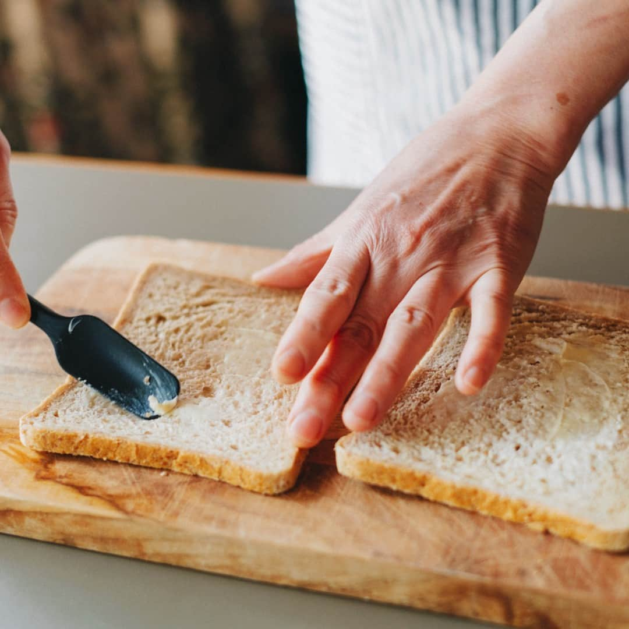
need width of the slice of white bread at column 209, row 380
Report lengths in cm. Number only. 11.5
